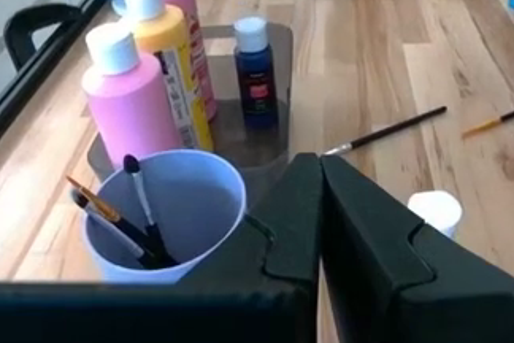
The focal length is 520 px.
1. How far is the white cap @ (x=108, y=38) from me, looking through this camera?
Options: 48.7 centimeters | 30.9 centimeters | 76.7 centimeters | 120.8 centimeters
30.9 centimeters
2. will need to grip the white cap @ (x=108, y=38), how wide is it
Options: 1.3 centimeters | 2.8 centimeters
2.8 centimeters
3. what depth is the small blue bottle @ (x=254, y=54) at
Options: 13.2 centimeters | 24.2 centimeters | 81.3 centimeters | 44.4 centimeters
44.4 centimeters
